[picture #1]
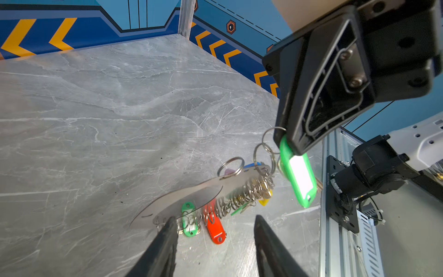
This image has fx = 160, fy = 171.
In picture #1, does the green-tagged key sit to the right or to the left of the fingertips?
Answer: right
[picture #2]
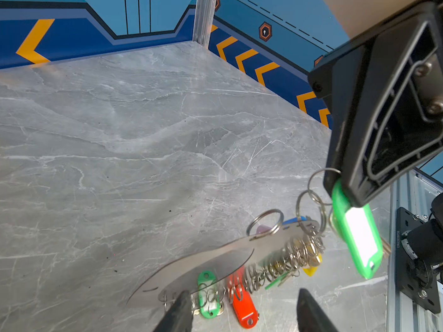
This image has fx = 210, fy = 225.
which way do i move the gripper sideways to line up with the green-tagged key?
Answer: right
